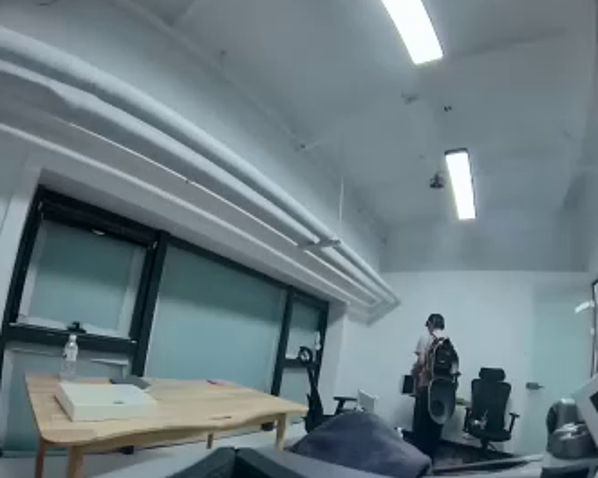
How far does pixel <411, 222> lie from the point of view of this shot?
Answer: The depth is 15.5 feet.
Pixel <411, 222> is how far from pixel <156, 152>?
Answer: Approximately 13.9 feet.
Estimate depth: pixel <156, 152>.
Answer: 4.6 feet, roughly.
